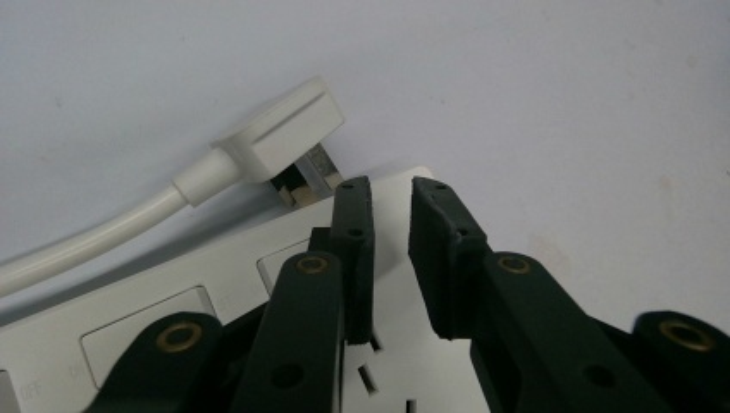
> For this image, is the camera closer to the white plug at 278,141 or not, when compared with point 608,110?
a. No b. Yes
b
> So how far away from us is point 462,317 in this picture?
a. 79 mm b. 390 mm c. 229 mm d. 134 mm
a
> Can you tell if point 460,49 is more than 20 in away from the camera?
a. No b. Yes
a
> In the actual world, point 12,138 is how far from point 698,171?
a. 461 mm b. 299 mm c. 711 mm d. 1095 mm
b
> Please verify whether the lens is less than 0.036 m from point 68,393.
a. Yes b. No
b
